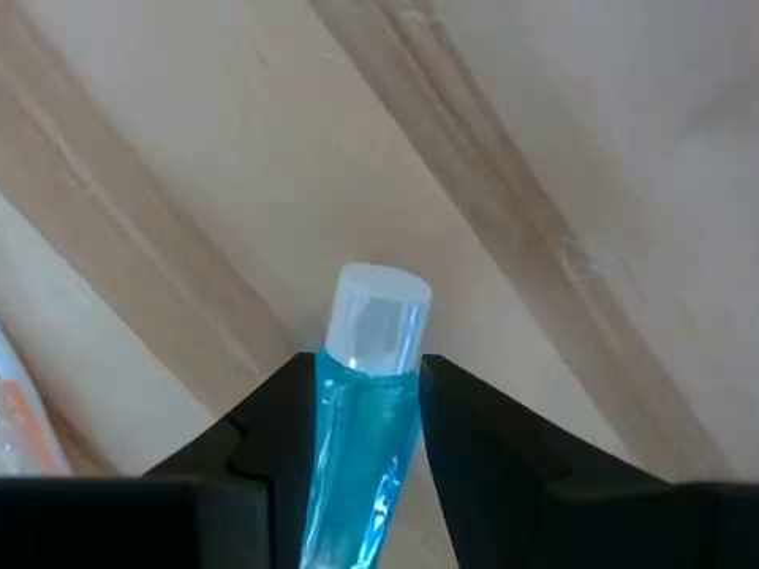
Does the white cap fit in 10 millimeters of space side to side? Write 1 for yes and 0 for no. 0
Need depth of the white cap from the camera. [mm] Leave out the unit. 124
Where along the depth axis is the small blue bottle, counting from the camera, in mm? Leave out the unit. 127
